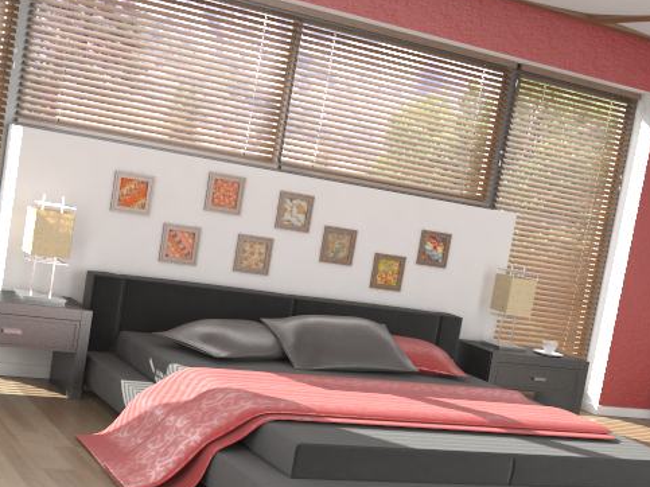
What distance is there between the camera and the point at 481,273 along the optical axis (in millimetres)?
7046

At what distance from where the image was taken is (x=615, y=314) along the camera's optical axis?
7678mm

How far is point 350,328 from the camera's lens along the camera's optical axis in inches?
232

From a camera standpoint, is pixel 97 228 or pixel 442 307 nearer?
pixel 97 228

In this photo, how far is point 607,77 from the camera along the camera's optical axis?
740 cm

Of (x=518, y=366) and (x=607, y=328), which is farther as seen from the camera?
(x=607, y=328)

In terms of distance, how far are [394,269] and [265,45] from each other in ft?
4.66

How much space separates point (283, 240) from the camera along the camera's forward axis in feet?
21.2

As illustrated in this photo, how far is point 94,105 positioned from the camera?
20.4 feet

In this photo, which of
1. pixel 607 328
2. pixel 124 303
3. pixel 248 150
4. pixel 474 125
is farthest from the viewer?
pixel 607 328

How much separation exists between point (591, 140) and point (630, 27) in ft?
2.81

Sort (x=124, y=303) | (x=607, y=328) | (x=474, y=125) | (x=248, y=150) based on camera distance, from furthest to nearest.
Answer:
(x=607, y=328), (x=474, y=125), (x=248, y=150), (x=124, y=303)

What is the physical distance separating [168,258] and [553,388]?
7.72 feet

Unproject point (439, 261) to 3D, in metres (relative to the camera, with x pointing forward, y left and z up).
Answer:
(6.91, -0.66, -0.11)

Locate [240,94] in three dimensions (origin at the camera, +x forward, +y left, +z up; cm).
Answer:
(654, 45, 79)

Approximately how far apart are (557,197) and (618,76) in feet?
2.74

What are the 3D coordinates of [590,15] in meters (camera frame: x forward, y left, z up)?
(6.91, -1.52, 1.30)

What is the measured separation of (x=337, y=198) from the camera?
6.57 m

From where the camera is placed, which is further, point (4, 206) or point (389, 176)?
point (389, 176)

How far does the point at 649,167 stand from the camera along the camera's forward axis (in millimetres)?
7631

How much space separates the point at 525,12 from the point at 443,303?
1.77 meters

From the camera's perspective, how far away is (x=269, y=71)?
6.62 metres

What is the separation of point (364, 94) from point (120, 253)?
1.73m
